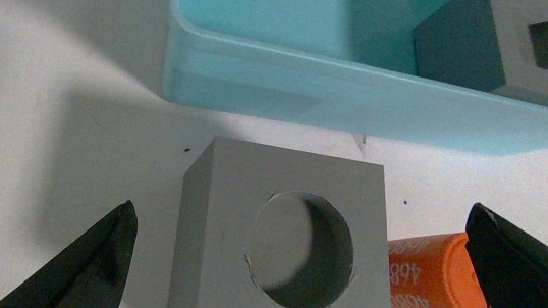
Looking through the wrist camera, the vertical separation between the gripper's forward line and the orange cylinder is 98 millimetres down.
For the fingers to point right at the round-recess cube, the wrist-cam view says move down.
Along the tool axis, the round-recess cube sits beyond the tool tip by 48 millimetres.
Relative to the camera, the orange cylinder sits at a depth of 200 millimetres.
Relative to my fingers, the orange cylinder is on my right.
